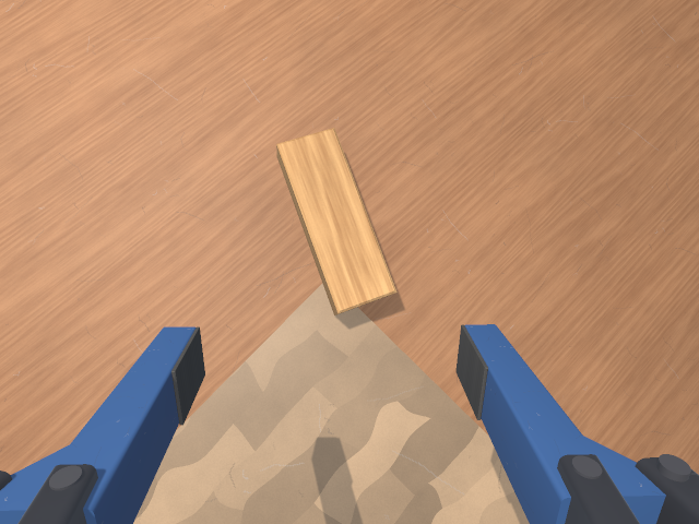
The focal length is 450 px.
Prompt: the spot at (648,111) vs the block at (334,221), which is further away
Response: The spot at (648,111) is the more distant one.

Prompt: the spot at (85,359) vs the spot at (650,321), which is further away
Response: The spot at (650,321) is the more distant one.

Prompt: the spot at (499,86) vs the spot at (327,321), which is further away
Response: The spot at (499,86) is the more distant one.

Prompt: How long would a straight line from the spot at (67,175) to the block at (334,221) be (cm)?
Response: It's about 15.0 centimetres.

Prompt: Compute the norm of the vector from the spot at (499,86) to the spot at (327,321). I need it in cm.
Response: The distance is about 19.0 centimetres.

